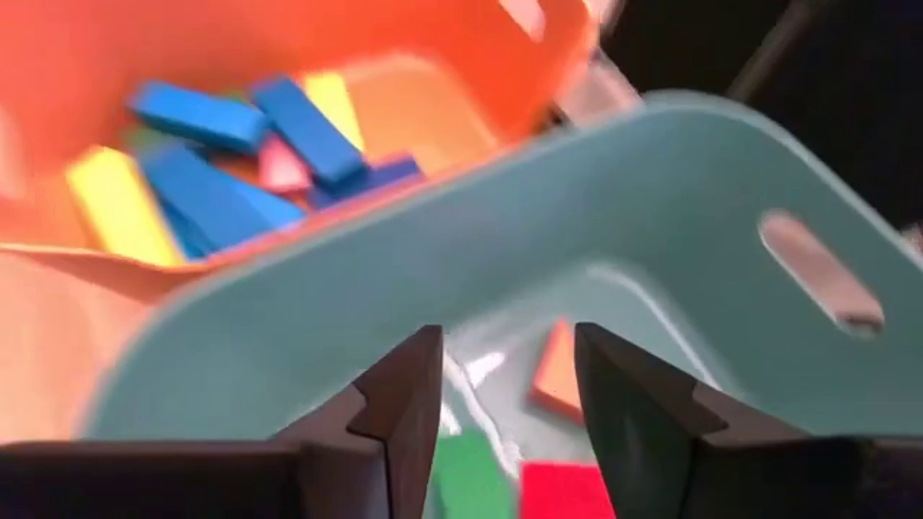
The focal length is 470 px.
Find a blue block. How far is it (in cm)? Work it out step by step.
Pixel: (222, 123)
Opposite edges: (133, 100), (266, 134)
Apparent size = √((266 − 133)² + (134 − 100)²) = 137 px
Physical size ≈ 7.8 cm
Depth = focal length × physical size ÷ apparent size = 470 × 7.8 ÷ 137 = 26.8 cm
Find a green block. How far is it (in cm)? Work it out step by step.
Pixel: (476, 489)
Opposite edges: (437, 485), (502, 472)
Apparent size = √((502 − 437)² + (485 − 472)²) = 66 px
Physical size ≈ 3.1 cm
Depth = focal length × physical size ÷ apparent size = 470 × 3.1 ÷ 66 = 22.1 cm
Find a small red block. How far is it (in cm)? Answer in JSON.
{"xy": [566, 492], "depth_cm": 22.1}
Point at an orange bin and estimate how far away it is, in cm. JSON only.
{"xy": [456, 78], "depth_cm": 34.4}
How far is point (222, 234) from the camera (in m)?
0.25
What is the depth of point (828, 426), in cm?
21.2
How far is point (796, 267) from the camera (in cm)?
21.1
